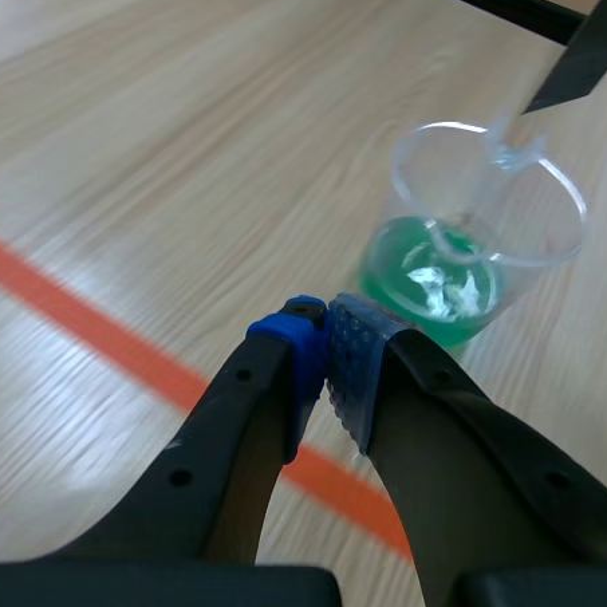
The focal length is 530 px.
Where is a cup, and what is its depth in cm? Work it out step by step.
Position in the image: (470, 261)
Endpoints: (397, 148), (516, 296)
Apparent size = √((516 - 397)² + (296 - 148)²) = 190 px
Real size ≈ 9.0 cm
Depth = focal length · real size / apparent size = 530 · 9.0 / 190 = 25.1 cm
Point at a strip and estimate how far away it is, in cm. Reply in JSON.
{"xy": [315, 475], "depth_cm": 23.4}
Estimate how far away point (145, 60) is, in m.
0.402
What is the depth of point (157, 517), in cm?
6.1
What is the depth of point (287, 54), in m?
0.441
